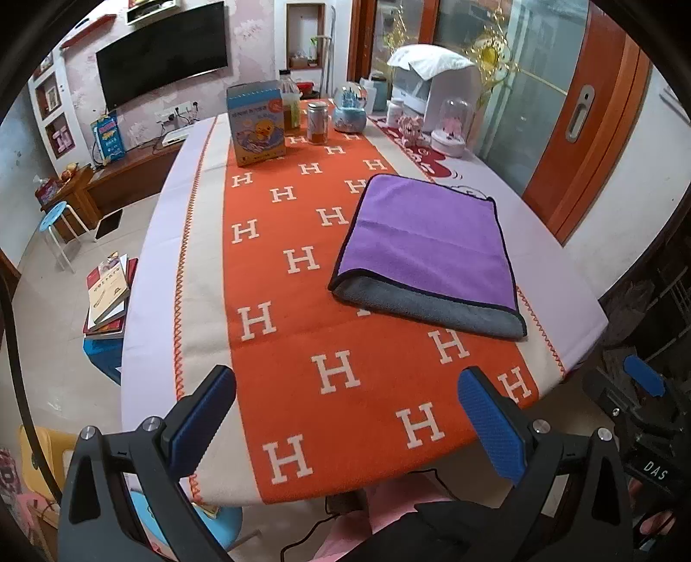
### camera to the spot at x=150, y=364 longer than camera to the jar at x=318, y=123?
no

### Which lies at the greater depth: the purple towel at x=426, y=242 or the spot at x=156, y=314?
purple towel at x=426, y=242

### how far away is the spot at x=412, y=173 from the camera in this shot
Answer in metres. Just the number.
0.55

### Please report the distance between the lens and the blue carton at x=257, y=123. Answer in metres. Just the number.
0.47

### How far back from the lens is the snow globe at x=351, y=108? Answer in metres. Just the number.
0.61

